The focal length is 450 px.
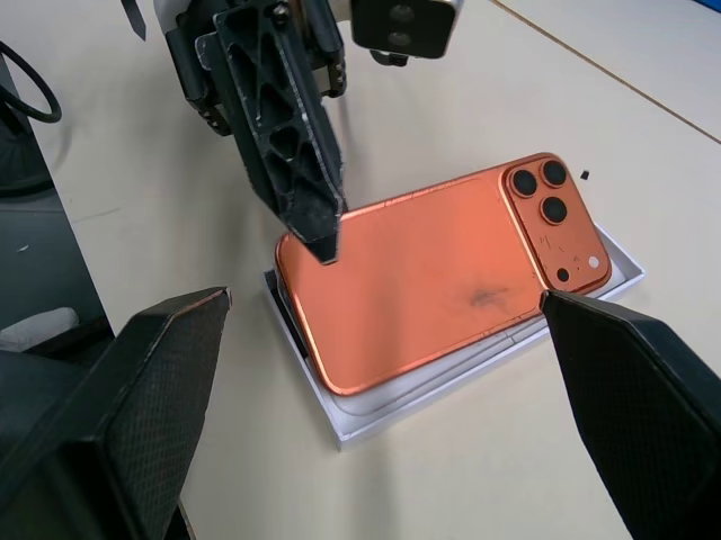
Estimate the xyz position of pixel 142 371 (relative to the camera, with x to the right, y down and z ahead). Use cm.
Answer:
(-3.0, 1.5, 6.1)

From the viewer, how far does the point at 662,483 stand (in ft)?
0.206

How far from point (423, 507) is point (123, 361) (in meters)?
0.148

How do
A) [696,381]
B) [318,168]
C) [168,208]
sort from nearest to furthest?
[696,381] < [318,168] < [168,208]

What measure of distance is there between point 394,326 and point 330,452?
6.0 centimetres

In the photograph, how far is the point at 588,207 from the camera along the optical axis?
0.864 ft

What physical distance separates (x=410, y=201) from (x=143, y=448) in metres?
0.179

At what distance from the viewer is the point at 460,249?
0.219m

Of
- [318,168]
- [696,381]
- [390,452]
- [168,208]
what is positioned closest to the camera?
[696,381]

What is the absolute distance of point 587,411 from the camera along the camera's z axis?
0.082m

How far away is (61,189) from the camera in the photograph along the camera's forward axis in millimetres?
264

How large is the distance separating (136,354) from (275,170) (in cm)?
6.8

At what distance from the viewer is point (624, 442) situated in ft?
0.232

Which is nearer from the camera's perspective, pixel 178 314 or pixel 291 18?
pixel 178 314

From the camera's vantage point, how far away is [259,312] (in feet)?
0.715

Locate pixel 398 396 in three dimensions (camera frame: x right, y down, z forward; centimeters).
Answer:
(1.8, 5.6, 19.1)

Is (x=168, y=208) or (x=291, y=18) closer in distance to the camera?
(x=291, y=18)

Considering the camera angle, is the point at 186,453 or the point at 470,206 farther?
the point at 470,206

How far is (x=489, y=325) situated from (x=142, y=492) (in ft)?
0.557

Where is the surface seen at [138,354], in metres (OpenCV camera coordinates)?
(-0.032, 0.013, 0.063)

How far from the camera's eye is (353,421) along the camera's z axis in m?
0.187

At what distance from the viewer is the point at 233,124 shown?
0.399 feet

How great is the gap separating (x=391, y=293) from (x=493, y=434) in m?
0.075
